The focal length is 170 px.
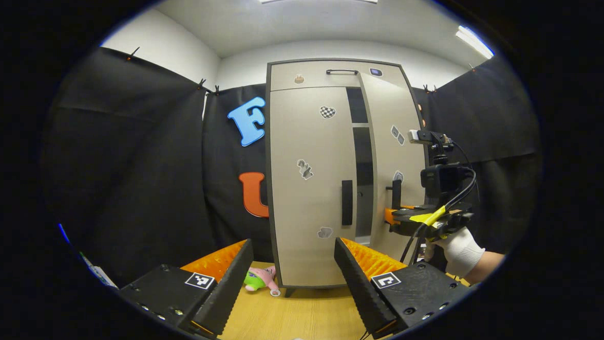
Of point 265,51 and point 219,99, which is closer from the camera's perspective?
point 219,99

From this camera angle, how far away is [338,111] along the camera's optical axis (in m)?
0.475

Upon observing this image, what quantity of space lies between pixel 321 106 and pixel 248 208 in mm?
735

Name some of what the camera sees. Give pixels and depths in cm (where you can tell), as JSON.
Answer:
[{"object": "wooden table", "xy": [289, 317]}, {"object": "black vertical handle", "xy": [347, 202], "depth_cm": 44.5}, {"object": "beige shoe cabinet", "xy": [309, 177], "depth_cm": 47.7}]

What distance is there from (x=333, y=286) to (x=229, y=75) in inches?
80.01

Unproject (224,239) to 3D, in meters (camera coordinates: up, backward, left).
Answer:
(-0.512, -0.896, 0.502)

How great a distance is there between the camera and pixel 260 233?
89.7 centimetres

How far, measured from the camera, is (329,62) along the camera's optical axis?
486 millimetres

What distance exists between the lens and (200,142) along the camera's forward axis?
85.6 centimetres

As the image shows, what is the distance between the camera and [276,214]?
18.98 inches

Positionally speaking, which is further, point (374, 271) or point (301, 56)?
point (301, 56)

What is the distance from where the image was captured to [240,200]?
35.52 inches

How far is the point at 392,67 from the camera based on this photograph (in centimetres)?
47.0

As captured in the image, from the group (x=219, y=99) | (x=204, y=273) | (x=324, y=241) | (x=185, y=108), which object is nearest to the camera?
(x=204, y=273)

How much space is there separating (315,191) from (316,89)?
0.371 m

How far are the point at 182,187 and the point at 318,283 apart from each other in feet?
2.741

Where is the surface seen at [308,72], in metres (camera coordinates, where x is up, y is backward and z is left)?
(0.391, -0.487, -0.027)

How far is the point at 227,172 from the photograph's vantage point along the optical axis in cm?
90.6
